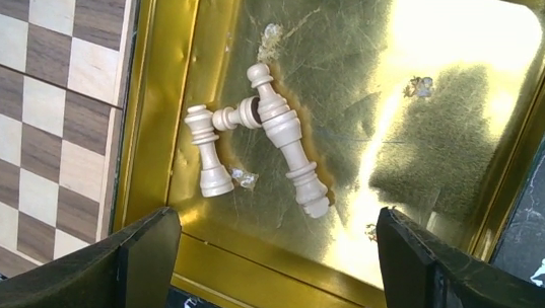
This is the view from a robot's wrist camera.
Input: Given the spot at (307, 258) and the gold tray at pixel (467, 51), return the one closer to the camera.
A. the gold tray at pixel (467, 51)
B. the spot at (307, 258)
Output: A
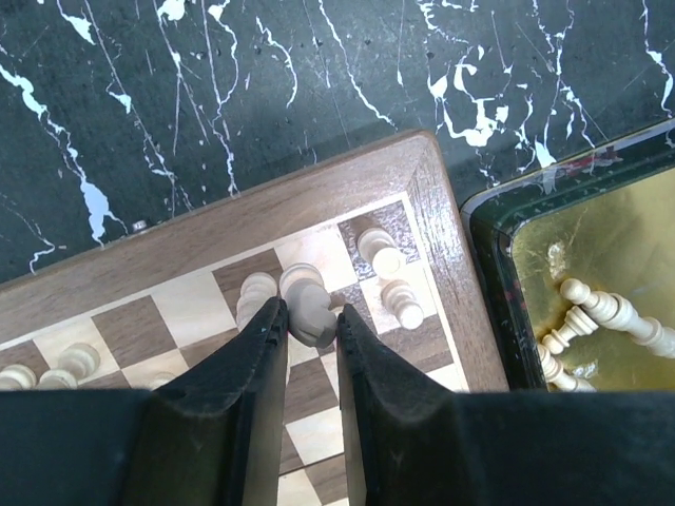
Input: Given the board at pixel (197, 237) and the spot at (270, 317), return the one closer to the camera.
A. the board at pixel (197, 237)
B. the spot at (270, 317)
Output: B
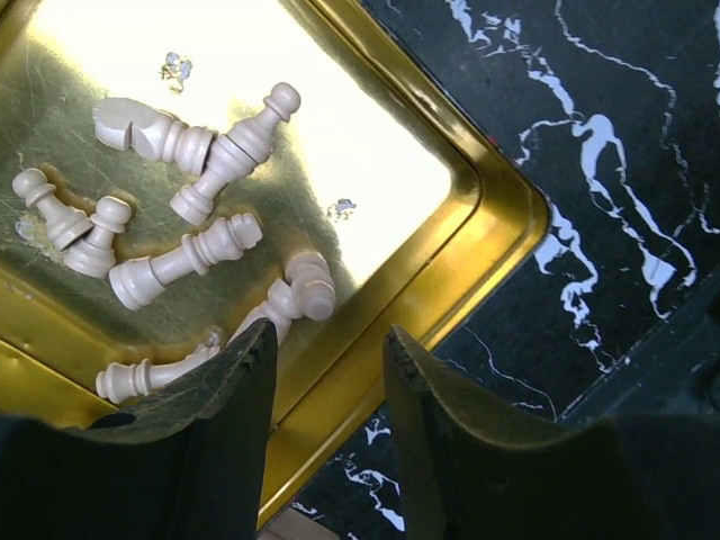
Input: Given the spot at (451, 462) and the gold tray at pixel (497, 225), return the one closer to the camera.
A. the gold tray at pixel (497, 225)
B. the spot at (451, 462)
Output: B
